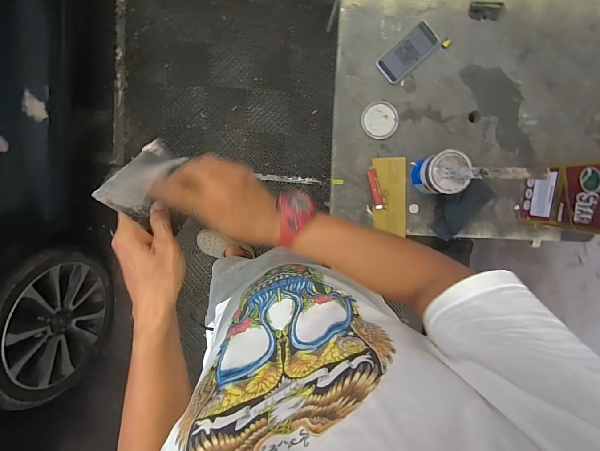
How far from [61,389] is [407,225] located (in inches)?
61.13

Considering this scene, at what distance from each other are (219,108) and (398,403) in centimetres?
151.9

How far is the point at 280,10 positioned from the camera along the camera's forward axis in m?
1.403

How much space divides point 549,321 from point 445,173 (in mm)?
583

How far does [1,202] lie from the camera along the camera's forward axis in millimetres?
937

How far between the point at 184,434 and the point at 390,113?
32.35 inches

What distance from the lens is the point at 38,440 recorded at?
116.7cm

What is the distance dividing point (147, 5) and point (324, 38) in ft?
2.843

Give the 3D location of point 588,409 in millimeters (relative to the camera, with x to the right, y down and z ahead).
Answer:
(181, 115, 183)

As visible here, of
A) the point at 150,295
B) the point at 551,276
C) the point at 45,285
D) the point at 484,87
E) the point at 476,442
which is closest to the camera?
the point at 476,442

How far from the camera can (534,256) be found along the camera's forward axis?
1111 mm

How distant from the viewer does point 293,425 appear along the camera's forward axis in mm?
227

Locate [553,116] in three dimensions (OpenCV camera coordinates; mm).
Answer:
(705, -301, 811)

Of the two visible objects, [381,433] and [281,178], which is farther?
[281,178]

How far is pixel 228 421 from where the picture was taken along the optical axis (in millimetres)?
249

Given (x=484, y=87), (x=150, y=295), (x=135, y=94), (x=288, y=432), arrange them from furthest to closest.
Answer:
(x=135, y=94) > (x=484, y=87) > (x=150, y=295) > (x=288, y=432)

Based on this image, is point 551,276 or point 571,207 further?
point 551,276

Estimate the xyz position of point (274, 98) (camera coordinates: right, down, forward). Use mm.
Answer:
(-125, -627, 1444)

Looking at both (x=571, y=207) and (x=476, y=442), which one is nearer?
(x=476, y=442)

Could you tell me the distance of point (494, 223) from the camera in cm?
86.1

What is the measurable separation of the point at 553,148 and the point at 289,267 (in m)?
0.859

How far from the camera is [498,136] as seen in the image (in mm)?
834

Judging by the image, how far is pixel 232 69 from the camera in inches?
56.71
